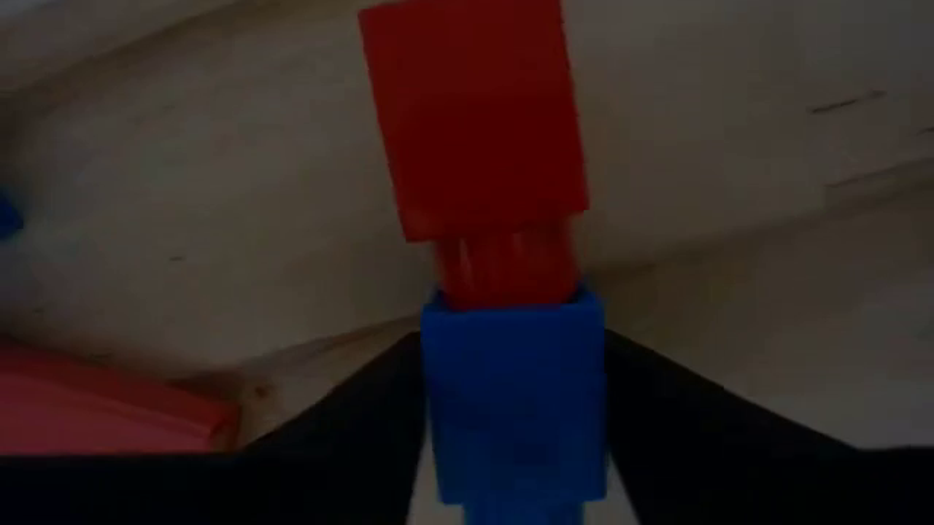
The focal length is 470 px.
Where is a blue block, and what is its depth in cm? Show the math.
Position in the image: (514, 358)
Edges: (430, 404), (605, 399)
Span in the image = √((605 - 430)² + (404 - 399)²) = 175 px
Actual span ≈ 3.3 cm
Distance from the camera = focal length · actual span / span in the image = 470 · 3.3 / 175 = 8.9 cm
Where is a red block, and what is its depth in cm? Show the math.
Position in the image: (464, 56)
Edges: (381, 127), (573, 99)
Span in the image = √((573 - 381)² + (127 - 99)²) = 194 px
Actual span ≈ 3.1 cm
Distance from the camera = focal length · actual span / span in the image = 470 · 3.1 / 194 = 7.5 cm
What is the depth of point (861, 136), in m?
0.102
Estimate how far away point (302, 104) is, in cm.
10.8
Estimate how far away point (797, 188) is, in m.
0.105
